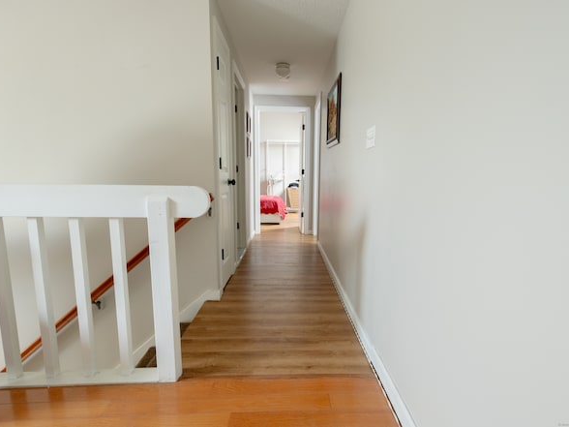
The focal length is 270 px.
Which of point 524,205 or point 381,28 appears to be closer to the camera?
point 524,205

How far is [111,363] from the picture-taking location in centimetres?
206

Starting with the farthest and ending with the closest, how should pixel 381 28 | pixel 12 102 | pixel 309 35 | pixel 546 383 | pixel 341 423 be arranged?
1. pixel 309 35
2. pixel 12 102
3. pixel 381 28
4. pixel 341 423
5. pixel 546 383

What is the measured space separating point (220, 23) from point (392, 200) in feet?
6.69

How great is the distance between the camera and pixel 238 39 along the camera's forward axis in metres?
2.63

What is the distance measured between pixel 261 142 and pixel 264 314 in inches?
237

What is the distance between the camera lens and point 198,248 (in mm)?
2077

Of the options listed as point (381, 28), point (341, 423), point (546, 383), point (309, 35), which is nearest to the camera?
point (546, 383)

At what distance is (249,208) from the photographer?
4035 millimetres

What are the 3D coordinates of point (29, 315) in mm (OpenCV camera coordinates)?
(-1944, 774, 2024)

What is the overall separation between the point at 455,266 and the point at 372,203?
0.74 m

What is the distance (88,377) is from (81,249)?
0.56m

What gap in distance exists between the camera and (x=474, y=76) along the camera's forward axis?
0.68 meters

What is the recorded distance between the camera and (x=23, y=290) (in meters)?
2.01

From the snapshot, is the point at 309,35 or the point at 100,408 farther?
the point at 309,35

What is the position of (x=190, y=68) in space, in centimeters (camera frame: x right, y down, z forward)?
(-67, -103, 189)

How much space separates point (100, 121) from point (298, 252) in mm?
2542

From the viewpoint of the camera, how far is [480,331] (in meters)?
0.66

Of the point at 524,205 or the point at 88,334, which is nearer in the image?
the point at 524,205

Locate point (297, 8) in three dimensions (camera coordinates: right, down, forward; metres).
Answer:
(0.10, -1.62, 2.11)

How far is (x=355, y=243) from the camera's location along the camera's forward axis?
180 cm

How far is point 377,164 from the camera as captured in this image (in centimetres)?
138

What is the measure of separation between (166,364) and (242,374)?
1.21ft
